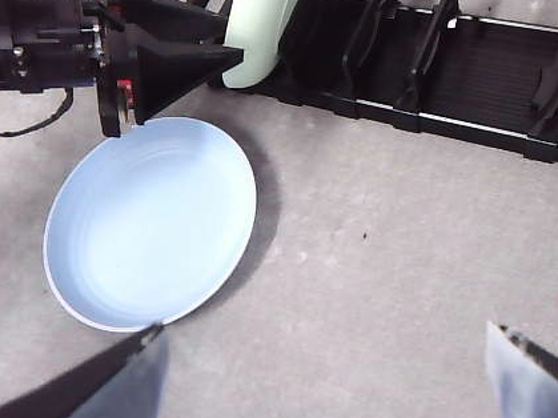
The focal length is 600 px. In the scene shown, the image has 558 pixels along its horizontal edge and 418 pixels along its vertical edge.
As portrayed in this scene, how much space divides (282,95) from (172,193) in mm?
135

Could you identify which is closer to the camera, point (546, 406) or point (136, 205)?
point (546, 406)

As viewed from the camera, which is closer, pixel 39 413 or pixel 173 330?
pixel 39 413

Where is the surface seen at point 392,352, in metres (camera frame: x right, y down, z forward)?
(0.084, 0.107, 0.438)

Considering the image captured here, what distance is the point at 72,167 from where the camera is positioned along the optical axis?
61.7cm

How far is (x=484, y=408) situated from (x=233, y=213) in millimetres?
260

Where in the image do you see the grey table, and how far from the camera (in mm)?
[436, 250], 458 mm

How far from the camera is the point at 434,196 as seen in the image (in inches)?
18.73

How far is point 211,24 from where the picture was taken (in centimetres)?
48.4

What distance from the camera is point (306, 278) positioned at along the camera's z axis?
48.5cm

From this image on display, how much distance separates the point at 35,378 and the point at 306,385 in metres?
0.24

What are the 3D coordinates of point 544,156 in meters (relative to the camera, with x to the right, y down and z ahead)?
(0.206, -0.041, 0.452)

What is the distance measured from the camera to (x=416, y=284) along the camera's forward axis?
45.2 cm

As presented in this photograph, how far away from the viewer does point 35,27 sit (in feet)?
1.26

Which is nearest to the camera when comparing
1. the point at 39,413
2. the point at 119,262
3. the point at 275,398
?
the point at 39,413

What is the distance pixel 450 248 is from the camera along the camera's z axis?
45.4cm

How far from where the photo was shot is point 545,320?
16.15 inches

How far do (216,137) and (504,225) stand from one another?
260mm
